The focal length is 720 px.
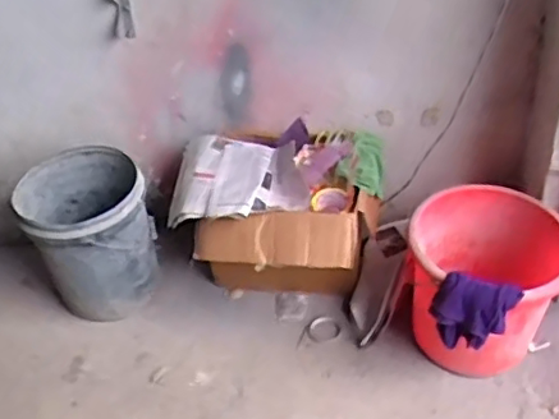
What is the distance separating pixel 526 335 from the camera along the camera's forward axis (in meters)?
1.720

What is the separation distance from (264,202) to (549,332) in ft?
2.737

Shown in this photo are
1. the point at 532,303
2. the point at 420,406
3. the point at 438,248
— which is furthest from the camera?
the point at 438,248

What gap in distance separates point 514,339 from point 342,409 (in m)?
0.451

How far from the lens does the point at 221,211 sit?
5.595ft

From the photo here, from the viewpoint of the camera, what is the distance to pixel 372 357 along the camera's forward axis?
186.1 centimetres

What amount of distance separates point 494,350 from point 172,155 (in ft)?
3.621

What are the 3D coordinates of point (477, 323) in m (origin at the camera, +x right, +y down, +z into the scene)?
(0.434, 0.250, 1.556)

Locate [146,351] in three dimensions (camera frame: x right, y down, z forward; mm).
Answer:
(-352, 378, 1906)

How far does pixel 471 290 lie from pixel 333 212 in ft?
1.387

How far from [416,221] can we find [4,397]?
3.719 feet

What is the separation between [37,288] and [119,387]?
0.546 meters

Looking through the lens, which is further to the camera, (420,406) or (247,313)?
(247,313)

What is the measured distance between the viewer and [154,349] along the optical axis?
191.4 cm

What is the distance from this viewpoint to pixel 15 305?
2.102m

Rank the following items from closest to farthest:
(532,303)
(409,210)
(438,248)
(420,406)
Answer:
(532,303) → (420,406) → (438,248) → (409,210)

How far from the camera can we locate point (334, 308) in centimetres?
200.4

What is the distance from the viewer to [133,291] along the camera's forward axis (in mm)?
2026

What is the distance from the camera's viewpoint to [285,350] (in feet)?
6.183

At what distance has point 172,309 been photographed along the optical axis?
6.695 ft

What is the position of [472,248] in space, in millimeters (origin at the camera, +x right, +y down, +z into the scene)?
(529, 107, 1950)

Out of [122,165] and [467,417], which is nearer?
[467,417]

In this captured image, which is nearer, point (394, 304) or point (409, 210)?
point (394, 304)
